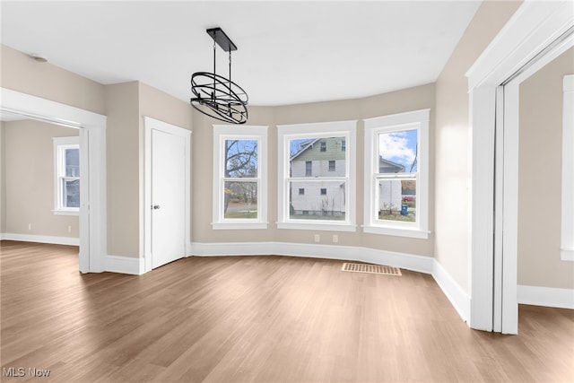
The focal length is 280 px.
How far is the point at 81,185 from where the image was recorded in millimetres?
4055

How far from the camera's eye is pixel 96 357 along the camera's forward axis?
1.98 meters

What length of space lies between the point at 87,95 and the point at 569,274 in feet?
20.0

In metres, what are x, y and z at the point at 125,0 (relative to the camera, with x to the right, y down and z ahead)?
(-1.27, -1.50, 2.21)

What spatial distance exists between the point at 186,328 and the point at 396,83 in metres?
3.89

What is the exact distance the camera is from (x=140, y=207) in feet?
13.0

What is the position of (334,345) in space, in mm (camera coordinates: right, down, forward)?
(362, 1164, 2125)

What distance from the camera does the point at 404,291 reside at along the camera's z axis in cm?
323

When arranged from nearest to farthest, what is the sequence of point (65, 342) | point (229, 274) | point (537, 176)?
1. point (65, 342)
2. point (537, 176)
3. point (229, 274)

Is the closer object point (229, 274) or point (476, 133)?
point (476, 133)

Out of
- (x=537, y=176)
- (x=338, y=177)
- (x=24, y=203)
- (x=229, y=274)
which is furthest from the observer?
(x=24, y=203)

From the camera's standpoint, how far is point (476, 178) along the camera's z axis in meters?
2.36

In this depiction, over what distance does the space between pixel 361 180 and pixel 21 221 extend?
7.35 metres

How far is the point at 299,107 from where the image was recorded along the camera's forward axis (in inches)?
193

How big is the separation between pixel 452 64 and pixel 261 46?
2.05 meters

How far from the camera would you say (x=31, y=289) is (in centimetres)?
334

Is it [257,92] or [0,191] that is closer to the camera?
[257,92]

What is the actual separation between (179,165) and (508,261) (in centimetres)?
445

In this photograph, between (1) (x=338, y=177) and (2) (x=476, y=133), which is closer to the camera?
(2) (x=476, y=133)

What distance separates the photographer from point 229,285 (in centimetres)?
345

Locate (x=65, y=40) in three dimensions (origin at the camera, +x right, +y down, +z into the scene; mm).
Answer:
(-2243, -1528, 2855)

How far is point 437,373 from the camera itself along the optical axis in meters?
1.81

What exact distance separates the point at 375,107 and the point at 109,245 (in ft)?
14.8
